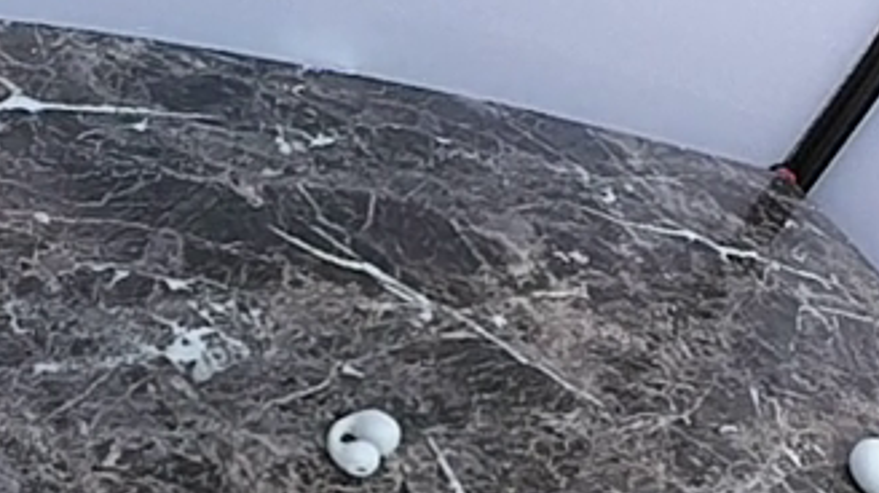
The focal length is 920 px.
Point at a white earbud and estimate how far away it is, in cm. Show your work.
Position in the image: (368, 432)
Opposite edges: (336, 465), (388, 414)
Span in pixels = sqrt((388 - 336)^2 + (465 - 414)^2) = 73 px
Actual span ≈ 2.6 cm
Depth = focal length * actual span / span in pixels = 920 * 2.6 / 73 = 32.8 cm
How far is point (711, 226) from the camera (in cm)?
64.9
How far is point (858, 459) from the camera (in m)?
0.461
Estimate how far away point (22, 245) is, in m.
0.330
